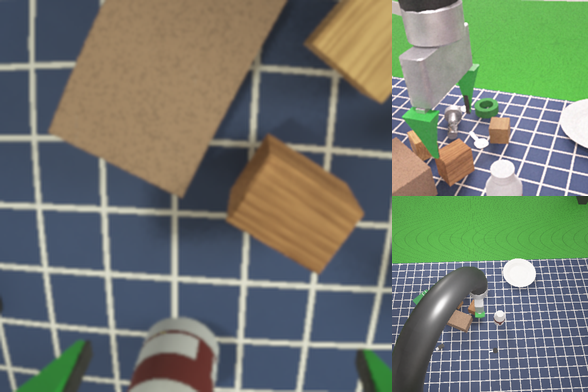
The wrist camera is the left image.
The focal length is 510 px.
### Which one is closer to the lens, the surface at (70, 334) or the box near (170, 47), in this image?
The box near (170, 47).

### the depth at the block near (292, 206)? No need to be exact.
~22 centimeters.

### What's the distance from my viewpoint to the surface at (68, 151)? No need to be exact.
~28 centimeters.

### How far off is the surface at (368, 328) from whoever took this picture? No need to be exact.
~30 centimeters.

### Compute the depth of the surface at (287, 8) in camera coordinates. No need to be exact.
~25 centimeters.

